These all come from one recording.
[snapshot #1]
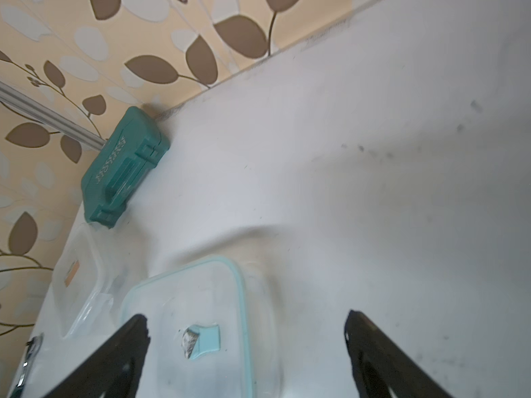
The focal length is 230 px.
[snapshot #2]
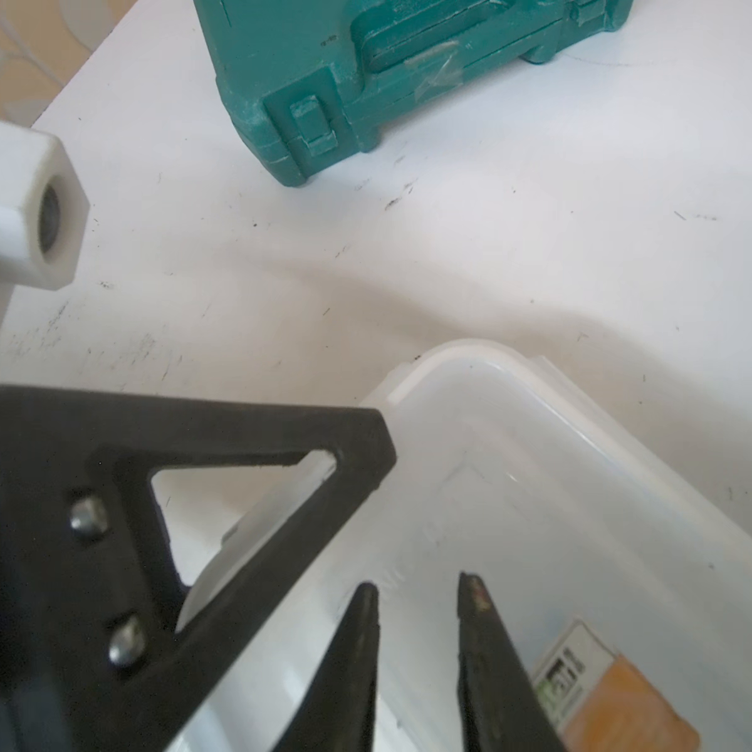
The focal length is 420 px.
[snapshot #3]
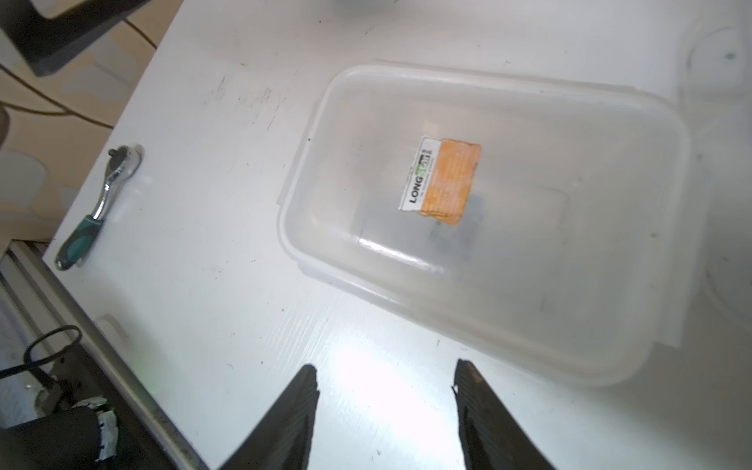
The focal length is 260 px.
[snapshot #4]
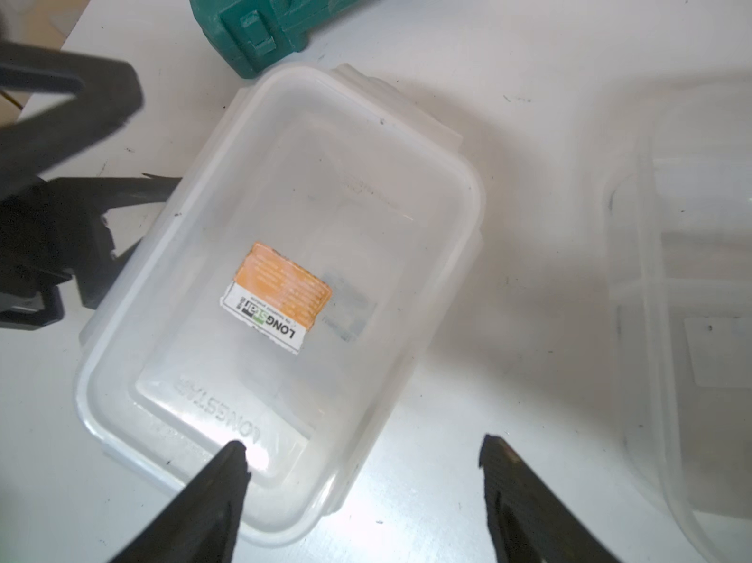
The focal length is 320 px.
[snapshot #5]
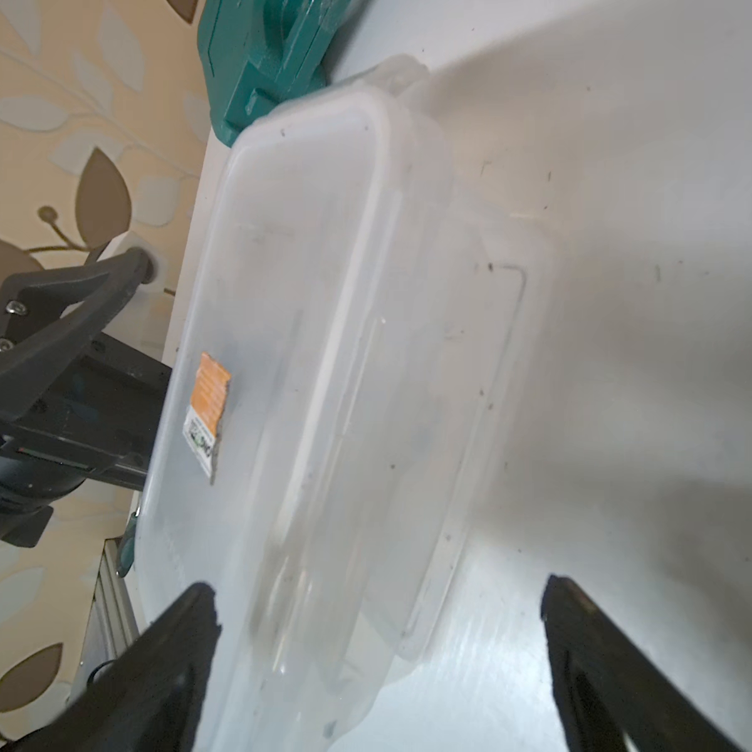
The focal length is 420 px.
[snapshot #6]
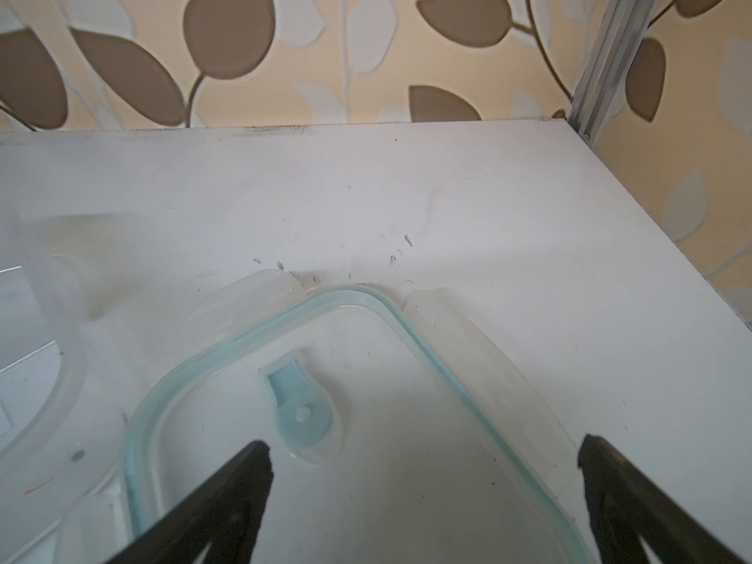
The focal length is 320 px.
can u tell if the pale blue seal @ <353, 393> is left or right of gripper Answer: left
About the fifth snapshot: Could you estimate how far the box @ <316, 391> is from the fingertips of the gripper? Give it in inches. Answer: 1.9 in
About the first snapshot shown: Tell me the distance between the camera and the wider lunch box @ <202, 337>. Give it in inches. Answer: 10.5 in
